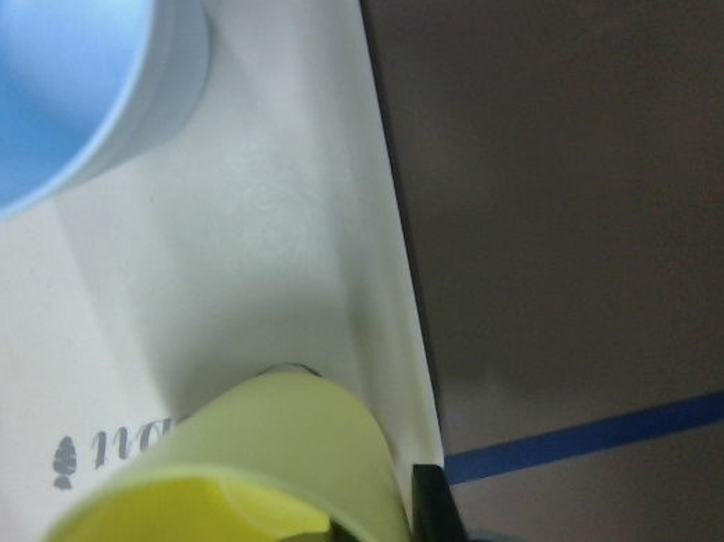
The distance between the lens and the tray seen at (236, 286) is 7.2 inches.
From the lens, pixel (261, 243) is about 7.1 inches away.
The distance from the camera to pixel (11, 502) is 7.7 inches.
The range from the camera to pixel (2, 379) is 7.3 inches.
